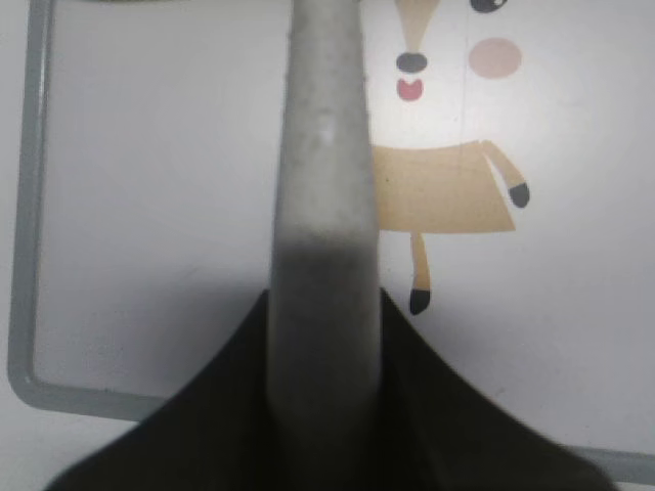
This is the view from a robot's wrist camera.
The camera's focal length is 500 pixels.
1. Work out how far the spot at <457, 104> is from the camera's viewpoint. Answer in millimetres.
131 mm
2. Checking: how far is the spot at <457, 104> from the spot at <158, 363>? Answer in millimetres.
111 mm
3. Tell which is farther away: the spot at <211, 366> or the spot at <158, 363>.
the spot at <158, 363>
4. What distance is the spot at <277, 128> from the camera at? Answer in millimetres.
140 mm
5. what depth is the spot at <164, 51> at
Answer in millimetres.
145 mm
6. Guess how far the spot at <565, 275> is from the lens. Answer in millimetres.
128 mm
